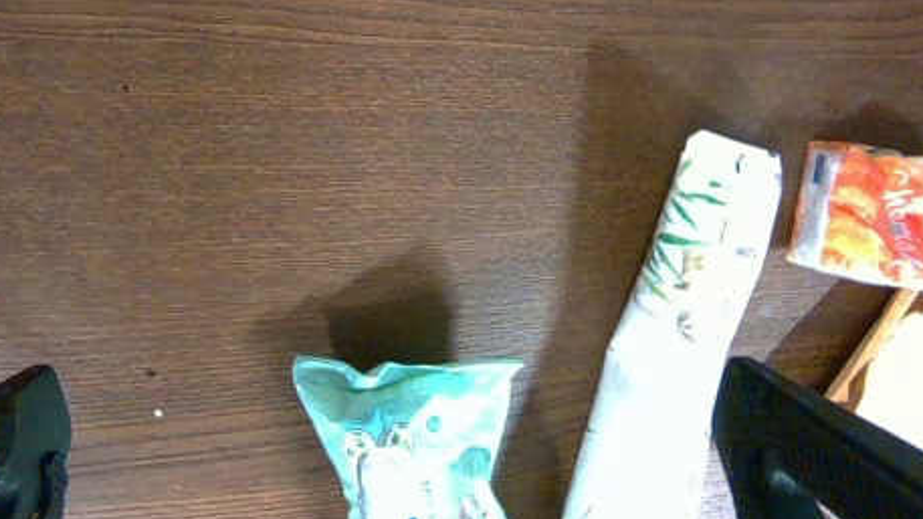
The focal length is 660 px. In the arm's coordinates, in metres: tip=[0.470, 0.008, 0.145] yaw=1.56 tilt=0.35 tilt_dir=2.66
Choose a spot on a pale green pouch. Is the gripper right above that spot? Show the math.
Pale green pouch: at (408, 419)
Going straight down, the gripper lands at: (326, 196)
Error right in the picture ≈ 0.026 m
Error up in the picture ≈ -0.072 m
Picture right, in the arm's axes = (cos(yaw), sin(yaw)) = (cos(1.56), sin(1.56)) = (0.011, 1.000)
Picture up, in the arm's axes = (-sin(yaw), cos(yaw)) = (-1.000, 0.011)
Move = error right × picture right + error up × picture up = 0.026 × (0.011, 1.000) + (-0.072) × (-1.000, 0.011) = (0.072, 0.025) m
New position = tip + move = (0.470, 0.008) + (0.072, 0.025) = (0.542, 0.033) m
Distance to move = √(0.072² + 0.025²) = 0.076 m
Lined up (within 0.02 m)? 0.076 ≥ 0.02, so no
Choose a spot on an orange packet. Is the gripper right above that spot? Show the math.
Orange packet: at (903, 223)
Going straight down, the gripper lands at: (326, 196)
Error right in the picture ≈ 0.225 m
Error up in the picture ≈ -0.011 m
Picture right, in the arm's axes = (cos(yaw), sin(yaw)) = (cos(1.56), sin(1.56)) = (0.011, 1.000)
Picture up, in the arm's axes = (-sin(yaw), cos(yaw)) = (-1.000, 0.011)
Move = error right × picture right + error up × picture up = 0.225 × (0.011, 1.000) + (-0.011) × (-1.000, 0.011) = (0.013, 0.225) m
New position = tip + move = (0.470, 0.008) + (0.013, 0.225) = (0.483, 0.233) m
Distance to move = √(0.013² + 0.225²) = 0.225 m
Lined up (within 0.02 m)? 0.225 ≥ 0.02, so no
